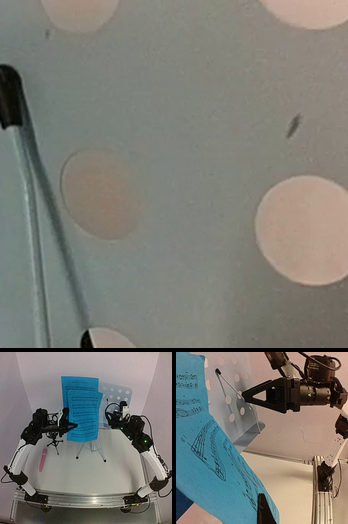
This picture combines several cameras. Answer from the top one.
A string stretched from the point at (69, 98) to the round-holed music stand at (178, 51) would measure 0.026 m.
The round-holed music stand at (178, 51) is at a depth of 0.086 m.
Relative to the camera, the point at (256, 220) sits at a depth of 0.090 m.
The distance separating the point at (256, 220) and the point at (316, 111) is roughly 0.022 m.
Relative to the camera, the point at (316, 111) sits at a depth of 0.078 m.
